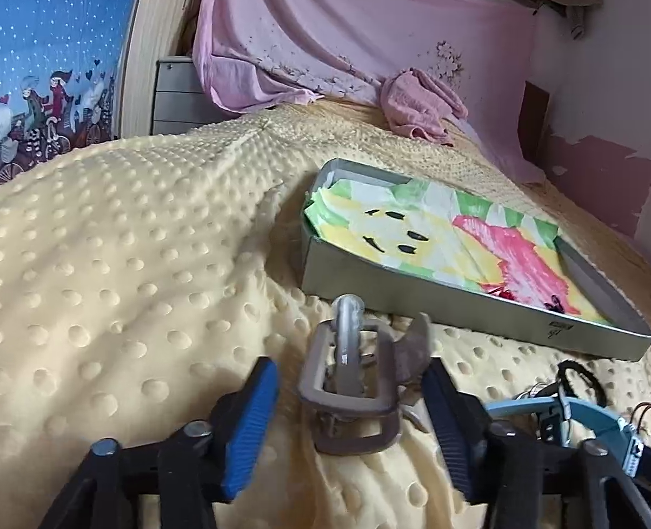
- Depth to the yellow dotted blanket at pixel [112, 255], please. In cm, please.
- The camera is 16 cm from the yellow dotted blanket at pixel [112, 255].
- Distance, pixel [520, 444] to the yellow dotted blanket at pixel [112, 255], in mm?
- Just about 198 mm.
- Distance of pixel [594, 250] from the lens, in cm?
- The depth is 73 cm.
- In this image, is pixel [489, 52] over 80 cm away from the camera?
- yes
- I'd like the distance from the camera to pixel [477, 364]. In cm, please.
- Around 16 cm.
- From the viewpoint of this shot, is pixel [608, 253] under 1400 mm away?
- yes
